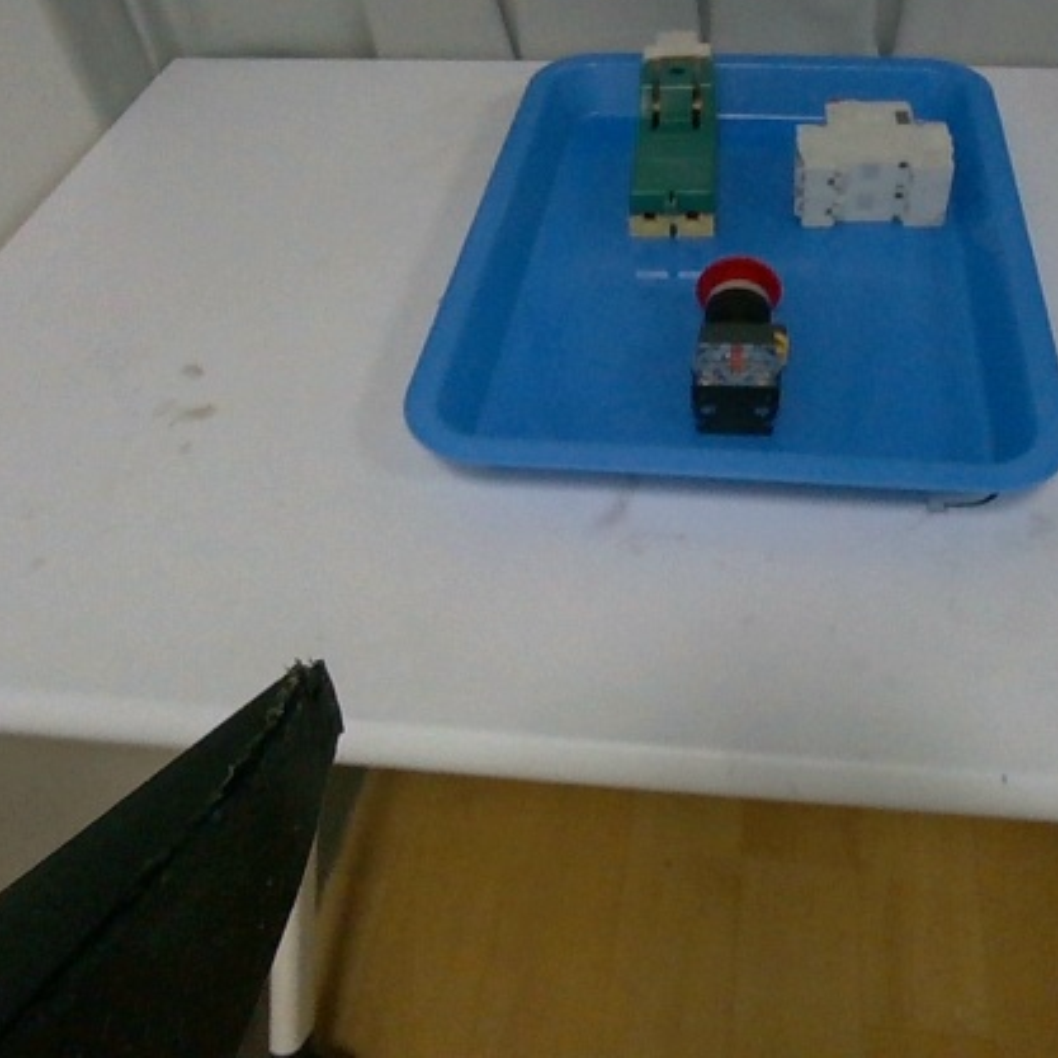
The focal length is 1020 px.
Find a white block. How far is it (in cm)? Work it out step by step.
Pixel: (874, 173)
Edge pixels: (795, 163), (952, 163)
Apparent size = 952 - 795 = 157 px
True size ~ 7.7 cm
Distance from the camera = focal length * true size / apparent size = 1020 * 7.7 / 157 = 50.0 cm
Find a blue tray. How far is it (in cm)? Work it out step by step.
Pixel: (541, 348)
Edge pixels: (463, 249), (1037, 286)
Apparent size = sqrt((1037 - 463)**2 + (286 - 249)**2) = 575 px
True size ~ 25.8 cm
Distance from the camera = focal length * true size / apparent size = 1020 * 25.8 / 575 = 45.8 cm
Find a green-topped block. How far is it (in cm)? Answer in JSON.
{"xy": [678, 145], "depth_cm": 52.9}
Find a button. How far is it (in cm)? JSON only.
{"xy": [739, 343], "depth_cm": 42.1}
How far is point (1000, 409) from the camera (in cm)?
41.8
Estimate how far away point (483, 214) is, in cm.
49.0
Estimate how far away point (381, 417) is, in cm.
44.9
